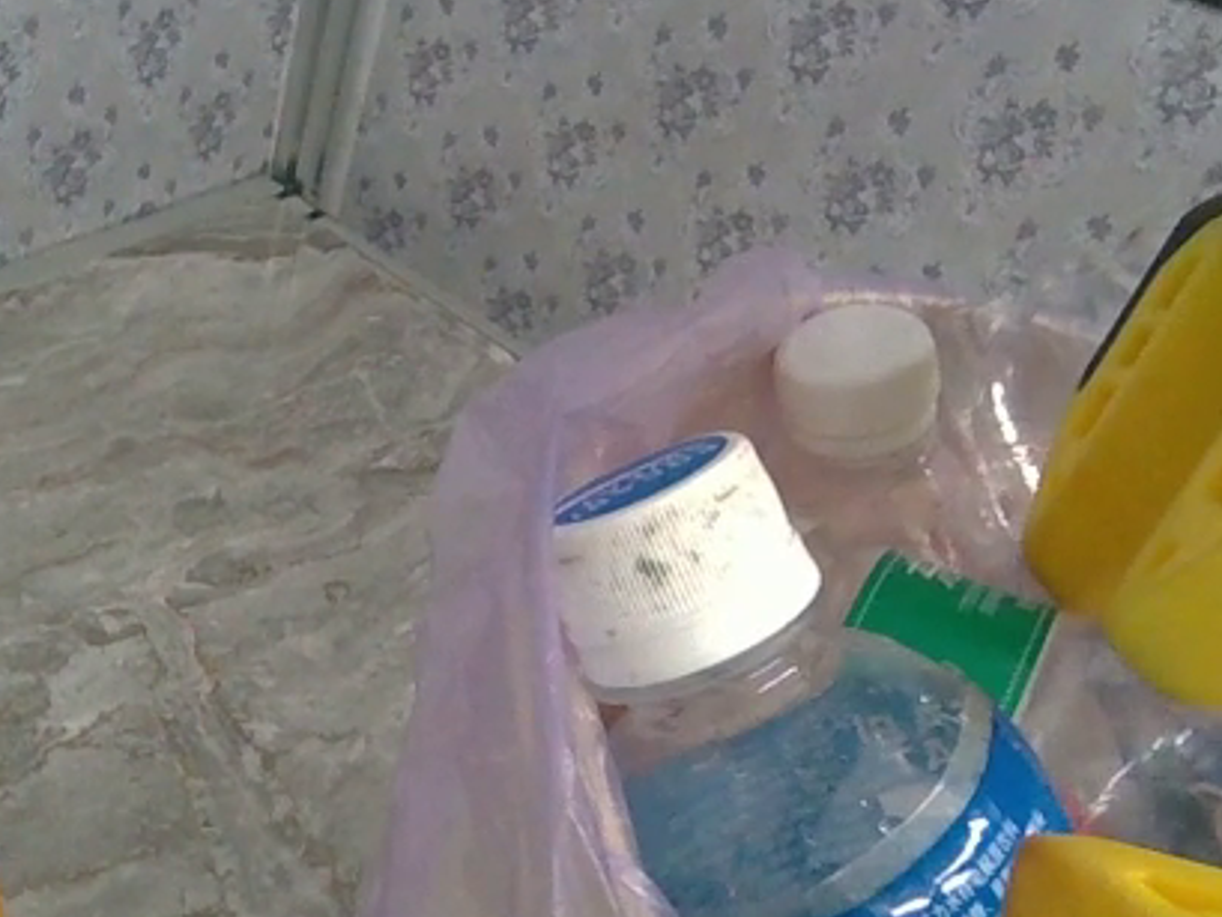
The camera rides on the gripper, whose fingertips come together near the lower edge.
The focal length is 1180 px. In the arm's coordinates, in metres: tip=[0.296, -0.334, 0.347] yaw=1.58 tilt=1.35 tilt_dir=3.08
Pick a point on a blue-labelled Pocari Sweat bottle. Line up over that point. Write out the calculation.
Blue-labelled Pocari Sweat bottle: at (853, 828)
Going straight down, the gripper lands: below the picture
Error right in the picture ≈ 0.044 m
Error up in the picture ≈ 0.025 m
Picture right, in the arm's axes = (cos(yaw), sin(yaw)) = (cos(1.58), sin(1.58)) = (-0.009, 1.000)
Picture up, in the arm's axes = (-sin(yaw), cos(yaw)) = (-1.000, -0.009)
Move = error right × picture right + error up × picture up = 0.044 × (-0.009, 1.000) + 0.025 × (-1.000, -0.009) = (-0.025, 0.044) m
Goal = tip + move = (0.296, -0.334) + (-0.025, 0.044) = (0.271, -0.290) m
Length of the move = √((-0.025)² + 0.044²) = 0.051 m
Lined up to begin with (within 0.02 m)? 0.051 ≥ 0.02, so no
